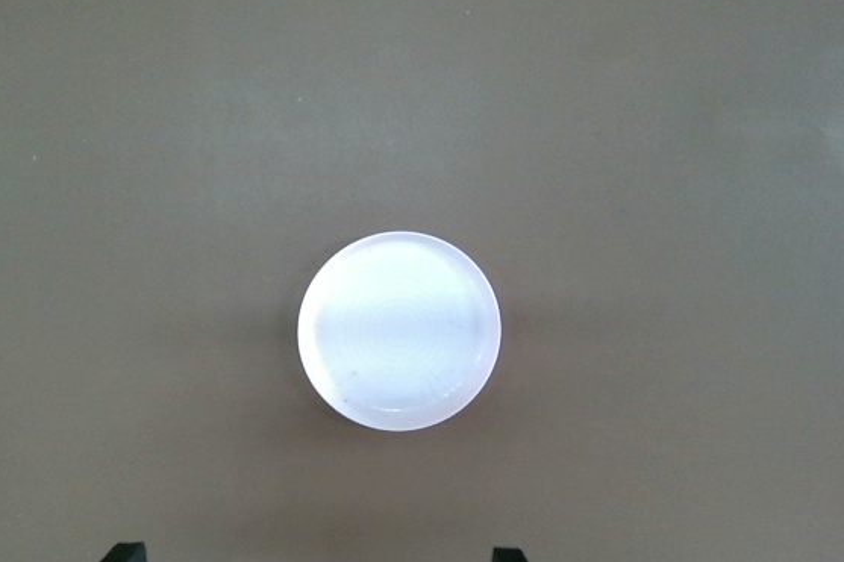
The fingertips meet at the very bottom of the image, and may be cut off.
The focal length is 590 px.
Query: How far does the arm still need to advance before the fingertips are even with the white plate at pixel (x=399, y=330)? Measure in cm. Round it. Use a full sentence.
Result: The forward offset of the white plate at pixel (x=399, y=330) from the gripper's fingertips along the tool axis is 39 centimetres.
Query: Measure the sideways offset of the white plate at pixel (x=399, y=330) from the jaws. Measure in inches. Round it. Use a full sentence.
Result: The left-right offset of the white plate at pixel (x=399, y=330) with respect to the end effector is 2 inches right.
